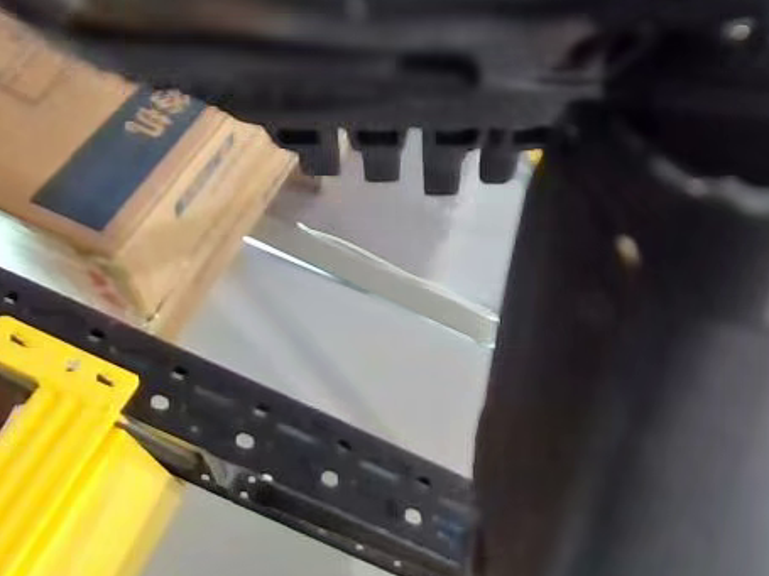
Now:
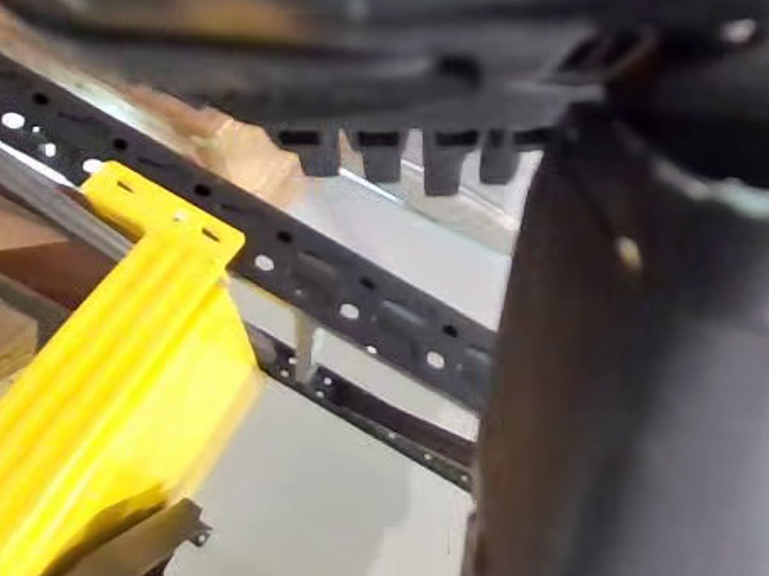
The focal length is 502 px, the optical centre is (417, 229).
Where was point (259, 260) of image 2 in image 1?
[154, 400]
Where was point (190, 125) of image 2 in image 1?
[91, 247]
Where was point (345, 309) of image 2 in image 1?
[240, 439]
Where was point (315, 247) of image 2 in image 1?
[209, 380]
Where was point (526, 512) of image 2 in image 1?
on the gripper
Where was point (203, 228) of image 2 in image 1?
[97, 375]
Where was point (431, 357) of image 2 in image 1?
[326, 474]
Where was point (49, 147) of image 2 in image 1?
out of view
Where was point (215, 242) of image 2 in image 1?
[109, 387]
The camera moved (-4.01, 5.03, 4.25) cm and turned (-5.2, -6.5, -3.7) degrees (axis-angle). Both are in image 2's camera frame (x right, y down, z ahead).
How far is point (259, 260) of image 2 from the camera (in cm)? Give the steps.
Match in image 1: (154, 400)
Lens distortion: small
Corrected for the turn = (154, 400) rotated by (5.2, 6.5, 3.7) degrees = (220, 329)
Parallax in y = 329 - 260 = 69 px
Pixels from centre = 329 - 229 = 100 px
Depth = (focal length · move down - pixels from centre · move ahead) / parallax = (502 · 5.03 - 100 · 4.25) / 69 = (2525.06 - 425) / 69 = 2100.06 / 69 = 30.4 cm
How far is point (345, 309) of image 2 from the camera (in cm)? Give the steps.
Match in image 1: (240, 439)
Lens distortion: small
Corrected for the turn = (240, 439) rotated by (5.2, 6.5, 3.7) degrees = (295, 372)
Parallax in y = 372 - 309 = 63 px
Pixels from centre = 372 - 229 = 143 px
Depth = (focal length · move down - pixels from centre · move ahead) / parallax = (502 · 5.03 - 143 · 4.25) / 63 = (2525.06 - 607.75) / 63 = 1917.31 / 63 = 30.4 cm
